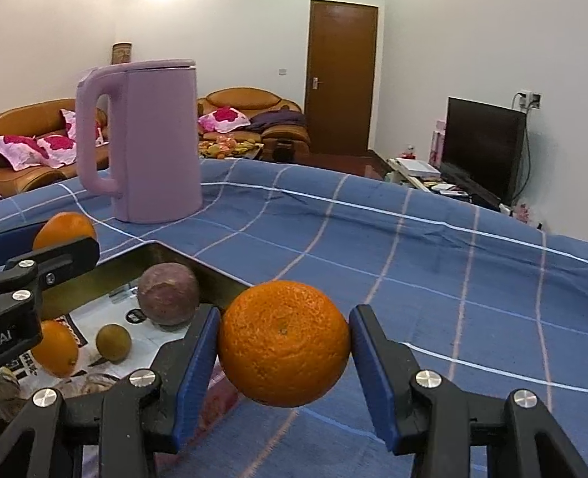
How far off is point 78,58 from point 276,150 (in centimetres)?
256.0

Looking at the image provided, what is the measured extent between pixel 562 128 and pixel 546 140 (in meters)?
0.126

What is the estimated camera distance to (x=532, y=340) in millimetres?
247

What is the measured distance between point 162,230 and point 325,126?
4091mm

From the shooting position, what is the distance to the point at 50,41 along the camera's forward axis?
232.0 centimetres

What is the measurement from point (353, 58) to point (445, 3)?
194.9cm

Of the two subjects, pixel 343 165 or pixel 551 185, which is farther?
pixel 343 165

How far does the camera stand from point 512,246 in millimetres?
321

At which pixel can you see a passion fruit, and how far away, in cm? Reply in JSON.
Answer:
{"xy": [169, 295], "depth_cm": 22.9}

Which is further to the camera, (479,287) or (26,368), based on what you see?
(479,287)

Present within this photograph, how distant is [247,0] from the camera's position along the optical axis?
3.462m

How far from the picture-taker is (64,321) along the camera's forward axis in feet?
0.730

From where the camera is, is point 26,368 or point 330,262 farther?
point 330,262

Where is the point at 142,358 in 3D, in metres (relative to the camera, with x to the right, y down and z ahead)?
(-0.107, 0.087, 0.216)

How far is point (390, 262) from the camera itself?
35.7cm

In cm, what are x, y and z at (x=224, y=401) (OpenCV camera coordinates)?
(-3.9, 9.4, 17.8)

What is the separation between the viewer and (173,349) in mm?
89

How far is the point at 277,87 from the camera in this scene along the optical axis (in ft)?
12.933
